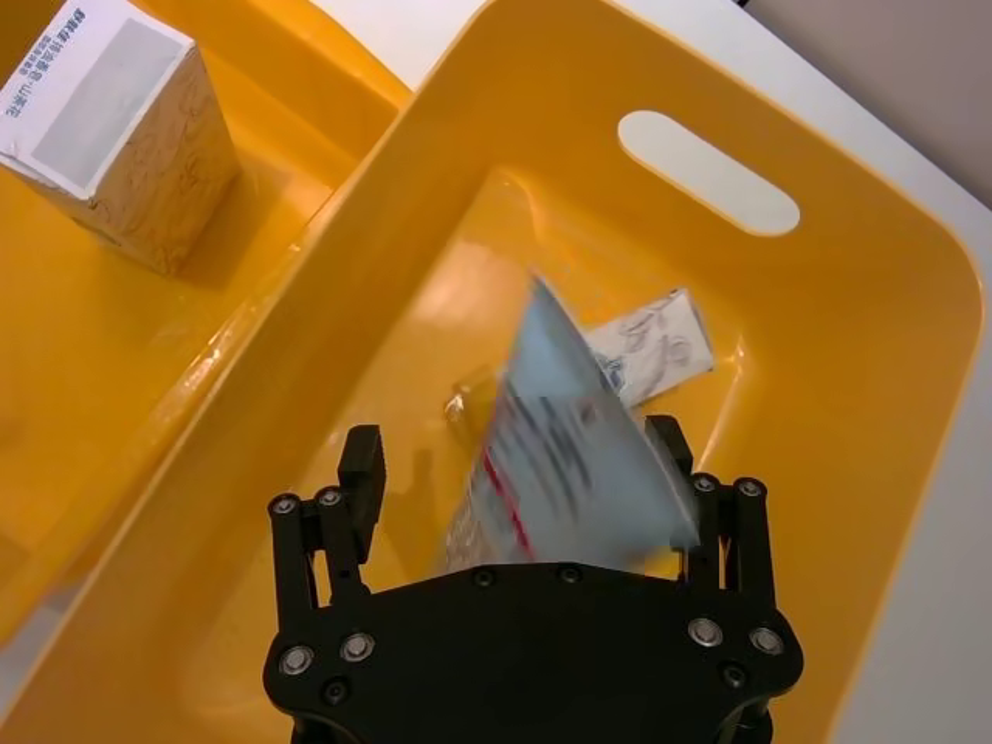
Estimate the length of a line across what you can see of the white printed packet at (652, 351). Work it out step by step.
True size ≈ 3.3 cm
Edges: (634, 310), (669, 387)
Size in the image = √((669 − 634)² + (387 − 310)²) = 85 px
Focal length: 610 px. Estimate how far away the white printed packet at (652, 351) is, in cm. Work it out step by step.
Depth = focal length × true size / size in the image = 610 × 3.3 / 85 = 23.7 cm
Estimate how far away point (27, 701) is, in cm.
14.6
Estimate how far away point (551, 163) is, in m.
0.257
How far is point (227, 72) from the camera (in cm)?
26.4
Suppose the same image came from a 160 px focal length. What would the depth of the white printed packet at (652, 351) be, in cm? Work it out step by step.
Depth = focal length × true size / size in the image = 160 × 3.3 / 85 = 6.2 cm
